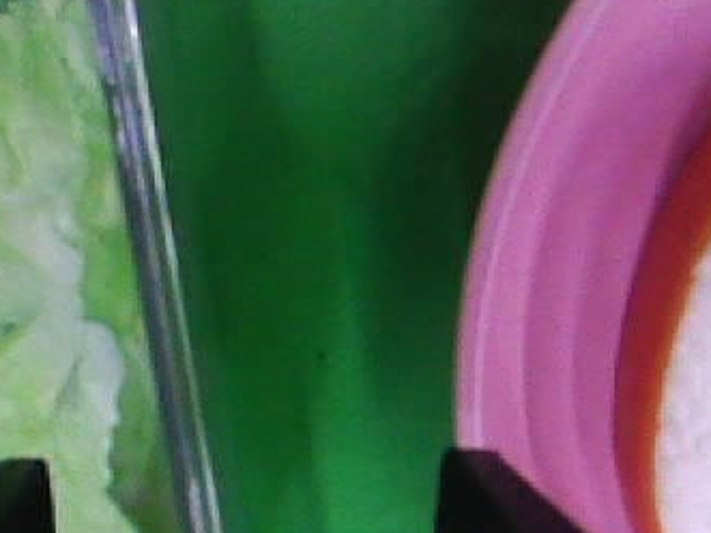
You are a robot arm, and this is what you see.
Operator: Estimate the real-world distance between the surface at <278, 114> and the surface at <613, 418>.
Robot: Around 6.8 cm.
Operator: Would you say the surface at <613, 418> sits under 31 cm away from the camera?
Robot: Yep.
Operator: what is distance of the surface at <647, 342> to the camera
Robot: Around 15.4 cm.
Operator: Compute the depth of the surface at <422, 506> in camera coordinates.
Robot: Around 18.3 cm.
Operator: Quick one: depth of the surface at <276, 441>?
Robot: Around 18.1 cm.
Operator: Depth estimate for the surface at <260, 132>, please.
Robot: Around 16.5 cm.
